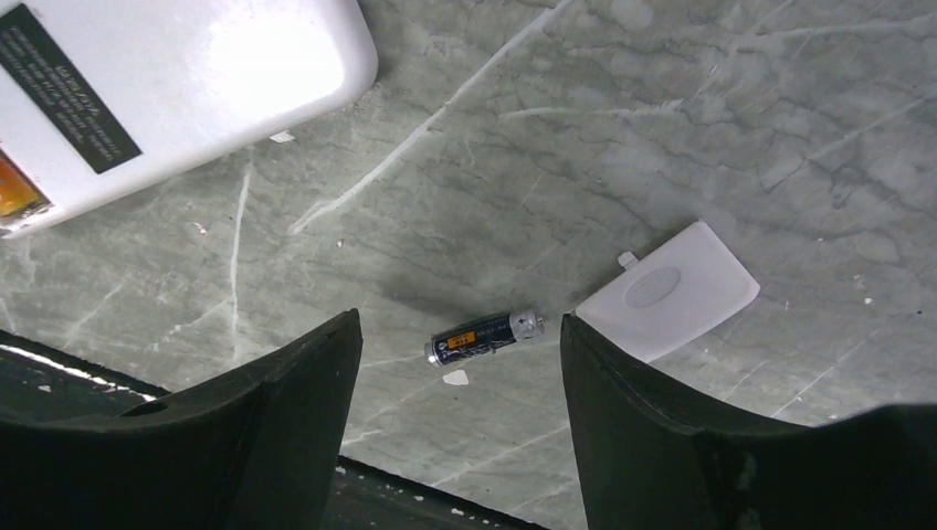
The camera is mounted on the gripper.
Operator: what sideways move puts the gripper in line with the battery at (493,331) (inches)?
Robot: 0.4 to the right
